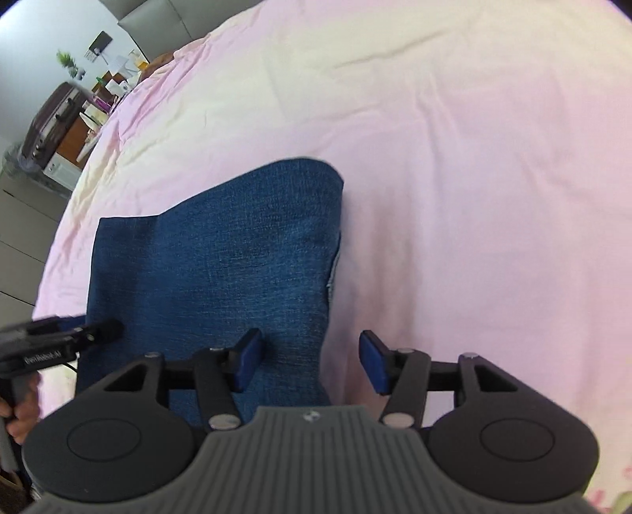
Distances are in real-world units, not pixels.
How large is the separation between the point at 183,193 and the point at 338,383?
0.880 feet

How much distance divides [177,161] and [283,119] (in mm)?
169

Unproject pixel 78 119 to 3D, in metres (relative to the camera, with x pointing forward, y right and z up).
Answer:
(1.183, -1.387, 0.858)

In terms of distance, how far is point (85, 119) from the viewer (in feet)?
3.450

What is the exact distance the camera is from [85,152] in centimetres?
112.6

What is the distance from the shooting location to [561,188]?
138 millimetres

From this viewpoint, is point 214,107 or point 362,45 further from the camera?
point 214,107

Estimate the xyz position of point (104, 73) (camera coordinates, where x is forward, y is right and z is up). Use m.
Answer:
(1.081, -1.152, 1.060)

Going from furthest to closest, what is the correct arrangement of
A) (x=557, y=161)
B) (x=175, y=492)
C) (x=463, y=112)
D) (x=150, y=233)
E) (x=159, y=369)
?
(x=150, y=233), (x=463, y=112), (x=557, y=161), (x=159, y=369), (x=175, y=492)

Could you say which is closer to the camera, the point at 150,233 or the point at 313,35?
the point at 150,233

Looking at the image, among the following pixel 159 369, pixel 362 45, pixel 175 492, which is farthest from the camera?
pixel 362 45

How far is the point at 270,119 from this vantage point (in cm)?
29.0

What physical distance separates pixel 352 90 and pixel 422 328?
0.734 feet

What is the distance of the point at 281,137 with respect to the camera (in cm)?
27.0

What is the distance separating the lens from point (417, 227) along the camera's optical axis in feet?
0.594

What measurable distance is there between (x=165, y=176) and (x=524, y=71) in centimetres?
43.4

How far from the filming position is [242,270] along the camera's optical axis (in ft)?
0.548

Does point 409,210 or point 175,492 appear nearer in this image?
point 175,492

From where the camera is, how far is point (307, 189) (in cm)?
16.8

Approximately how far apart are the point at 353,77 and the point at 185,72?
474mm

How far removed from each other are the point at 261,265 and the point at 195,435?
0.116 meters

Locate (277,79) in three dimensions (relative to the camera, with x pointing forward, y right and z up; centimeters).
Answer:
(31.7, -4.3, 23.0)

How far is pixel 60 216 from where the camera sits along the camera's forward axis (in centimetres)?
212.8
